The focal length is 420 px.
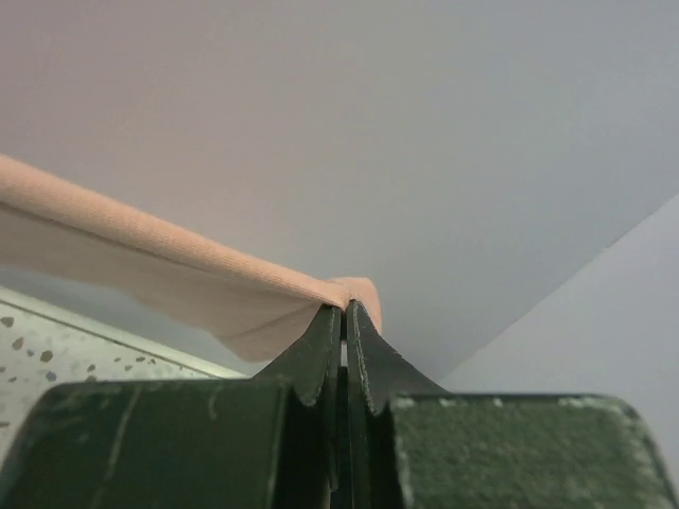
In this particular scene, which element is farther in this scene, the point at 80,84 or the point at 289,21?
the point at 80,84

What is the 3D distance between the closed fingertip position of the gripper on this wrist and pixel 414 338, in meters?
0.529

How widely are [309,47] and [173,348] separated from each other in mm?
521

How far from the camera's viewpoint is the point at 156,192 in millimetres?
506

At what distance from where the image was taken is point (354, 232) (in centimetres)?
52.9

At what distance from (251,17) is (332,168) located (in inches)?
6.56

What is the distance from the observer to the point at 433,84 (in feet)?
1.341

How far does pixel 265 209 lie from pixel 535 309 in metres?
0.405

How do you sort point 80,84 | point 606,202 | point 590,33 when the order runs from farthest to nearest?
point 606,202 > point 80,84 > point 590,33

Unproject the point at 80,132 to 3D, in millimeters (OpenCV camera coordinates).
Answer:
(-299, -144, 460)

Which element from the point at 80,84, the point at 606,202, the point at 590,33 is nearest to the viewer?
the point at 590,33

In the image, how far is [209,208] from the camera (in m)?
0.516

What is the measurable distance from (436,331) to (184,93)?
1.535ft

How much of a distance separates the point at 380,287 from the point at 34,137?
1.495ft

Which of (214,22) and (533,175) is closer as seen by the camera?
(214,22)

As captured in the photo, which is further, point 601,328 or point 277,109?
point 601,328

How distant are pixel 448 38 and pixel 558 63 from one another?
4.29 inches

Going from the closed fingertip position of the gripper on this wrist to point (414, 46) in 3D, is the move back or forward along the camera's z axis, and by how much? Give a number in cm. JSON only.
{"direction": "forward", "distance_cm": 23.8}

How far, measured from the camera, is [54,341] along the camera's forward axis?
2.011ft

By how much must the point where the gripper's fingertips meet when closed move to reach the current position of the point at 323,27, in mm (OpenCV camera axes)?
(-22, -233, 231)

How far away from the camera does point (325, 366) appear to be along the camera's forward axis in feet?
0.289

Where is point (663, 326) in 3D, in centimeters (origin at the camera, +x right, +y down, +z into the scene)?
(33.4, 6.9, 43.6)

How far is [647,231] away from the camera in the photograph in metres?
0.497

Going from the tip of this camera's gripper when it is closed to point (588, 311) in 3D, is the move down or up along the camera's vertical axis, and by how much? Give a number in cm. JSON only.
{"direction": "down", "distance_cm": 4.5}

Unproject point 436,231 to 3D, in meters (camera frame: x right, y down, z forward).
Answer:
(0.111, -0.037, 0.522)

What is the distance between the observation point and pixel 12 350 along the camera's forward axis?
579 millimetres

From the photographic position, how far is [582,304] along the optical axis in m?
0.533
